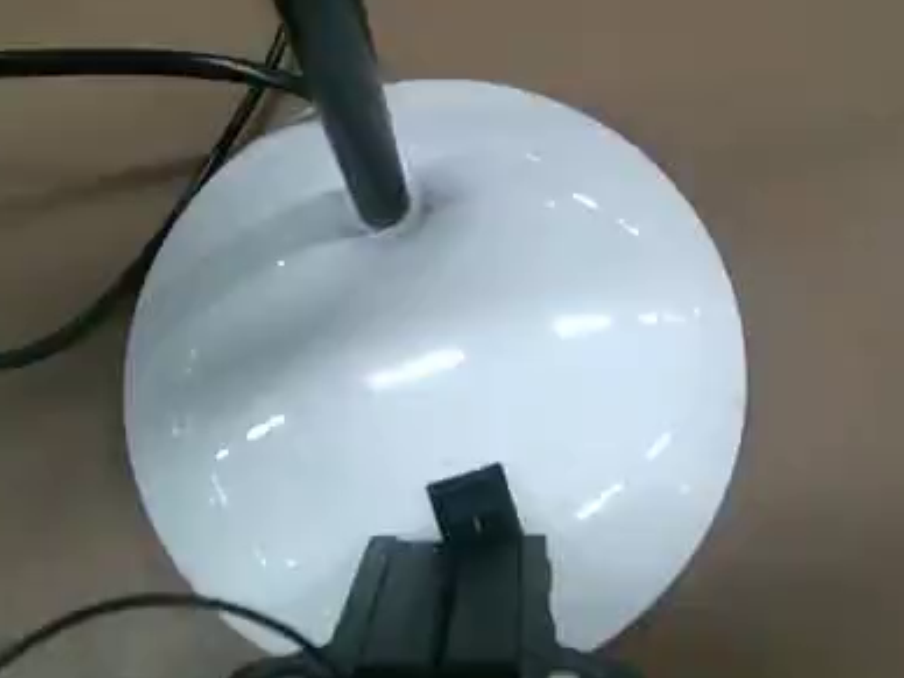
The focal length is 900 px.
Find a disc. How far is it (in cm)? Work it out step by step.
Position in the image: (325, 364)
Opposite edges: (128, 351), (745, 373)
Apparent span = √((745 - 128)² + (373 - 351)²) = 617 px
Actual span ≈ 13.9 cm
Distance from the camera = focal length · actual span / apparent span = 900 · 13.9 / 617 = 20.3 cm
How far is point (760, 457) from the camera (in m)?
0.204
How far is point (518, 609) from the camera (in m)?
0.118
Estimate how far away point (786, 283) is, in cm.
21.5
